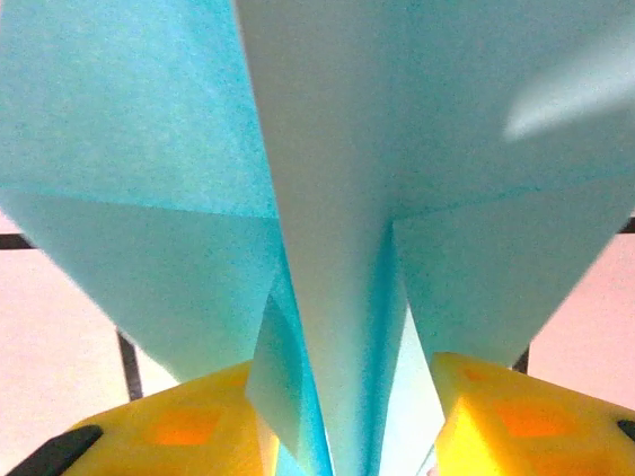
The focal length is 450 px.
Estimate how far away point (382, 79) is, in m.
0.09
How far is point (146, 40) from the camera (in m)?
0.09
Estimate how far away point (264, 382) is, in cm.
8.2
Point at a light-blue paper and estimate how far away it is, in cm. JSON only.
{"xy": [458, 120], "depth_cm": 9.6}
